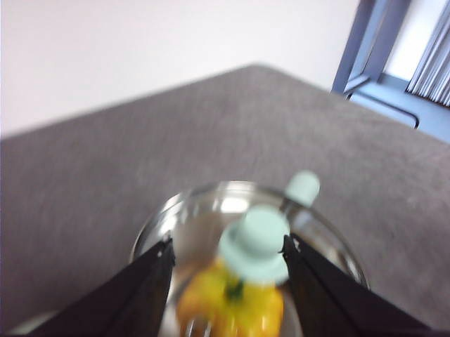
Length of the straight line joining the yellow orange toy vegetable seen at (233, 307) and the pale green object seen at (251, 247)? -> 0.072 metres.
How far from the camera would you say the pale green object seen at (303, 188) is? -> 0.313 metres.
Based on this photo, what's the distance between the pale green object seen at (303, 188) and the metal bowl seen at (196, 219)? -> 0.119 metres.
